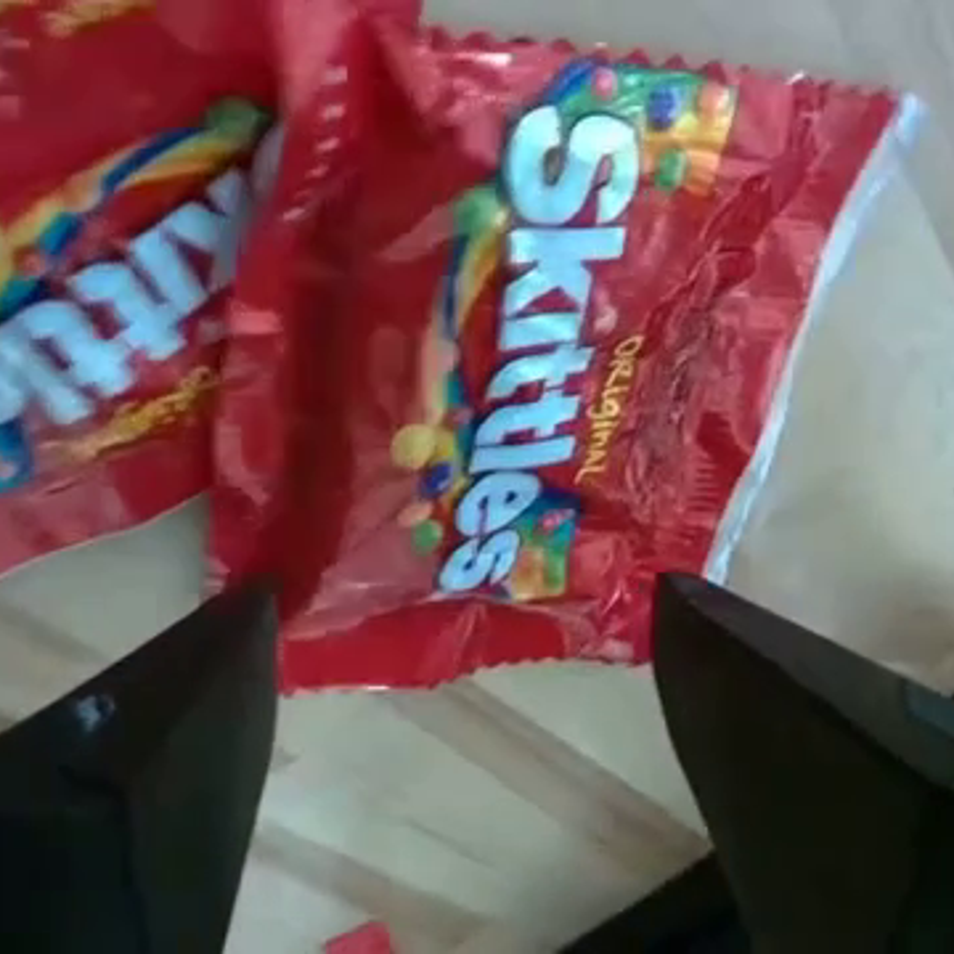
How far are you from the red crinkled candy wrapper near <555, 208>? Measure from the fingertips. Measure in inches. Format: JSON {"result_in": 2.0}
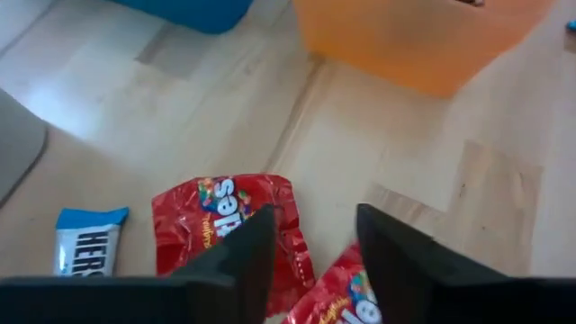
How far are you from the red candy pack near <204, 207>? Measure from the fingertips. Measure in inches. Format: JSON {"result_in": 2.5}
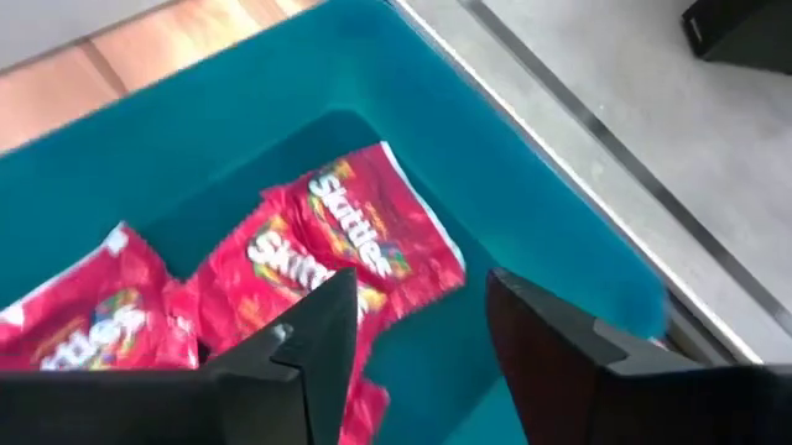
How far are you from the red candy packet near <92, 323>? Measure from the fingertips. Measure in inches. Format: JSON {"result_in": 5.4}
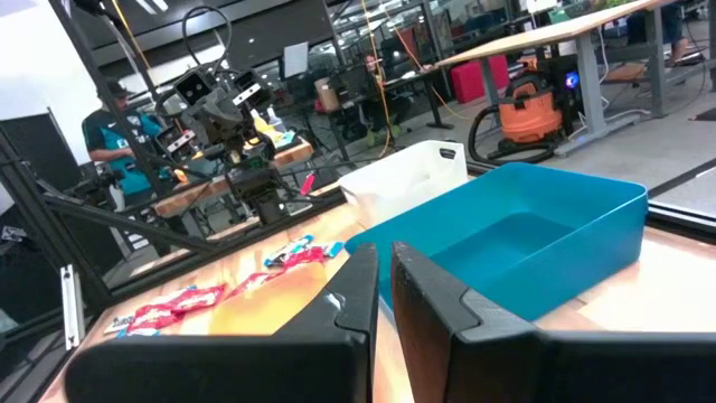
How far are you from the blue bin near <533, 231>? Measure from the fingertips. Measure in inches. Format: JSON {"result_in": 14.3}
